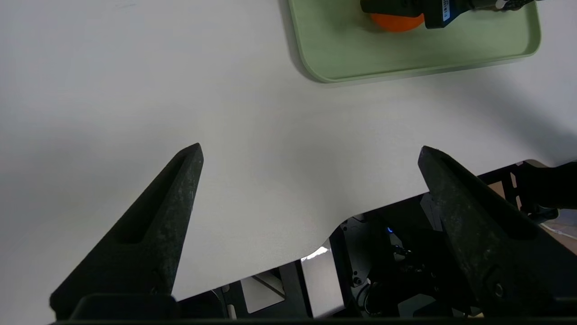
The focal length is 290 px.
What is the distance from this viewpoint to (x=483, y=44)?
0.384 meters

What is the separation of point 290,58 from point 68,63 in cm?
19.3

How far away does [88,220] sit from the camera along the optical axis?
0.232m

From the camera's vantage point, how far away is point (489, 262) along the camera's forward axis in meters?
0.081

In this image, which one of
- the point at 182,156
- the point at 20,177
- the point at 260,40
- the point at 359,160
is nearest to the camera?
the point at 182,156

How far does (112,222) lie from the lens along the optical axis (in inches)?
9.34

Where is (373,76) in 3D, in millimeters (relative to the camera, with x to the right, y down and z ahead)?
(92, -95, 315)

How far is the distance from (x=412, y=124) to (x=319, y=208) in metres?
0.152

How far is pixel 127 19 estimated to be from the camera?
9.78 inches

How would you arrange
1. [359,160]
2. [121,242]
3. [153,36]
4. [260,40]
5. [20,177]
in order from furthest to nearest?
[359,160] → [260,40] → [153,36] → [20,177] → [121,242]

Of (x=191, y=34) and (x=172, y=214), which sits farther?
(x=191, y=34)

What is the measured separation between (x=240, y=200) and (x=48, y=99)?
174mm

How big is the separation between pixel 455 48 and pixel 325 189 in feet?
0.839

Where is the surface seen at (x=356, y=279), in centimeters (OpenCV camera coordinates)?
(10.1, 16.9, 42.7)

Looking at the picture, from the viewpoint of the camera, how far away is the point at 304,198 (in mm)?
292

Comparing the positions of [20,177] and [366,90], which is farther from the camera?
[366,90]

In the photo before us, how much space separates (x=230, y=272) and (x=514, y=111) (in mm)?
426

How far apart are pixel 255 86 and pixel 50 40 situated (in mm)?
168

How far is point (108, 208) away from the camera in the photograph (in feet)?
0.777

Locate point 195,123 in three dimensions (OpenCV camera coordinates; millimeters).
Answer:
(-83, -37, 262)

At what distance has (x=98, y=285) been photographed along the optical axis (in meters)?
0.064

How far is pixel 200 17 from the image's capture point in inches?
10.56
